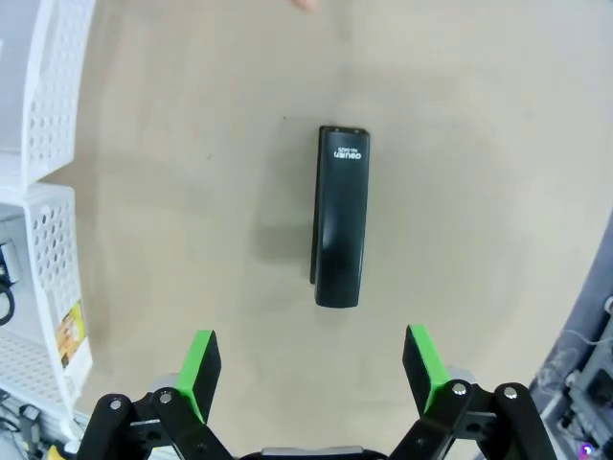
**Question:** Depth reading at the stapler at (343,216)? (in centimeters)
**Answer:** 20.7 cm

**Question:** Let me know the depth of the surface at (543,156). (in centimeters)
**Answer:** 24.0 cm

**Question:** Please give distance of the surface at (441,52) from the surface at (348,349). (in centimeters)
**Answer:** 25.4 cm

